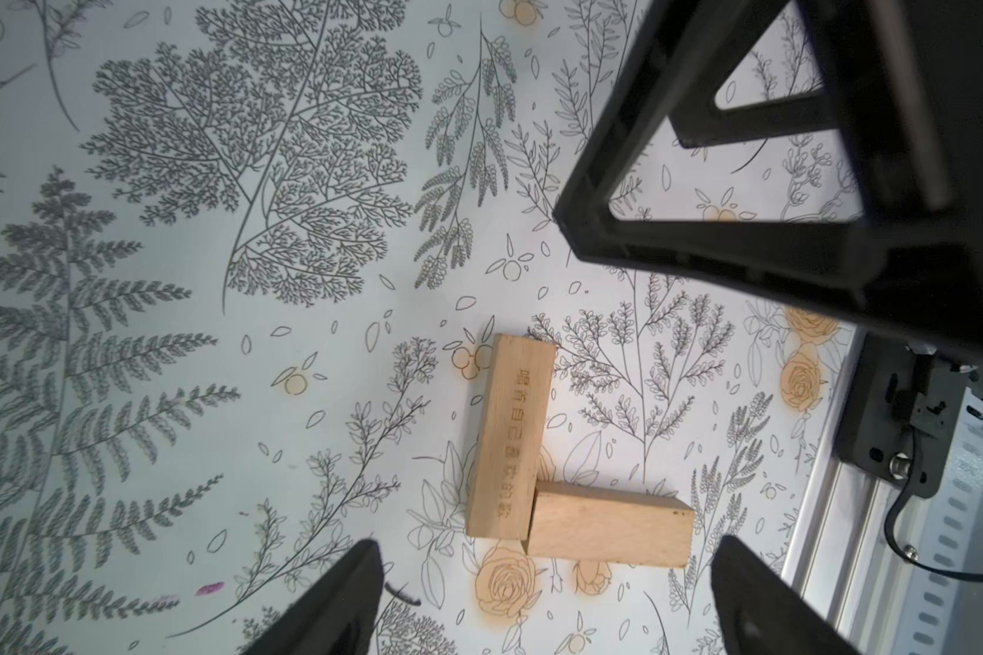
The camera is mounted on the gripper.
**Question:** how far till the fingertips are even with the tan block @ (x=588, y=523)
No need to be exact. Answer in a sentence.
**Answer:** The along-axis distance from the fingertips to the tan block @ (x=588, y=523) works out to 2 inches.

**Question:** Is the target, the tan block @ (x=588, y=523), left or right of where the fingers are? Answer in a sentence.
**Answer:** Relative to my fingers, the tan block @ (x=588, y=523) is on my right.

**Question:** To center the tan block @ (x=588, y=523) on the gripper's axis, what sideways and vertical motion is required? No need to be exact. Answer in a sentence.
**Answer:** The sideways and vertical offset from the gripper's axis to the tan block @ (x=588, y=523) is 1 inch to the right and 2 inches down.

